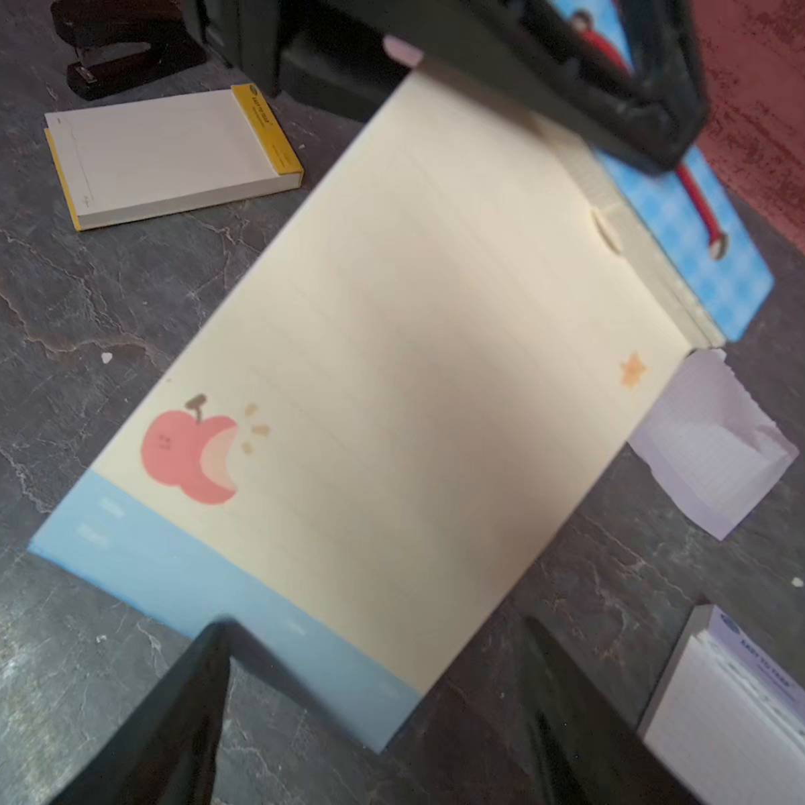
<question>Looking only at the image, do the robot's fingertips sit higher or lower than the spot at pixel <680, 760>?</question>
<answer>higher</answer>
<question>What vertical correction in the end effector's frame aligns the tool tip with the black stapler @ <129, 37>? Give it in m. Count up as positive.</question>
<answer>0.156</answer>
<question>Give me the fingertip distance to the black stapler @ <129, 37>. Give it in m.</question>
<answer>0.402</answer>
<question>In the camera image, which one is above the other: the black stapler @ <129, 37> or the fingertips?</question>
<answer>the black stapler @ <129, 37></answer>
